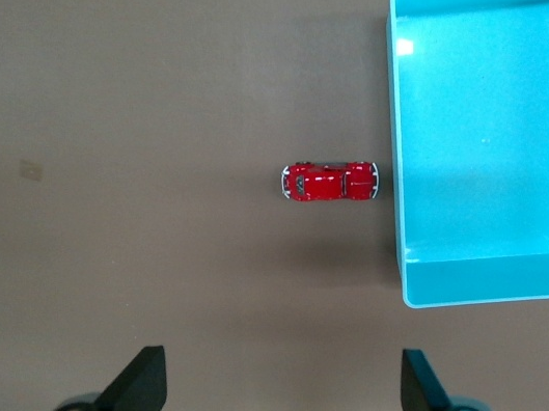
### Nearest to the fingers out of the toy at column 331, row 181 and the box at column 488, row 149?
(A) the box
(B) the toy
B

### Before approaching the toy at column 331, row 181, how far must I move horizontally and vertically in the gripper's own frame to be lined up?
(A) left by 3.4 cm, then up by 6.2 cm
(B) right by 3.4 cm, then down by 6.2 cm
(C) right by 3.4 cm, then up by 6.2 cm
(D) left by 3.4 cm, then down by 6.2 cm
C

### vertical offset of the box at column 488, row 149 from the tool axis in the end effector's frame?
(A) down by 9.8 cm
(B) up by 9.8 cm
B

